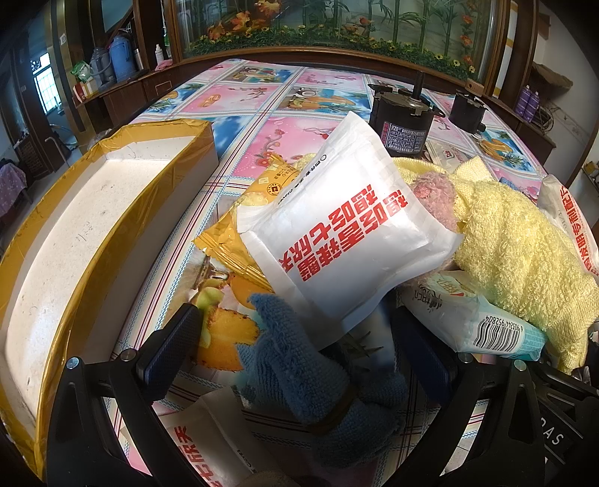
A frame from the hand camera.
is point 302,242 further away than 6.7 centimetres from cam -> yes
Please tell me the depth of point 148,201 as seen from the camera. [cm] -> 11.0 centimetres
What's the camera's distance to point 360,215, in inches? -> 3.2 inches
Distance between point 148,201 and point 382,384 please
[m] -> 0.148 metres
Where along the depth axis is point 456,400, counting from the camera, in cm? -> 4.3 centimetres
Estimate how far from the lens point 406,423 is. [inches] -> 3.1 inches
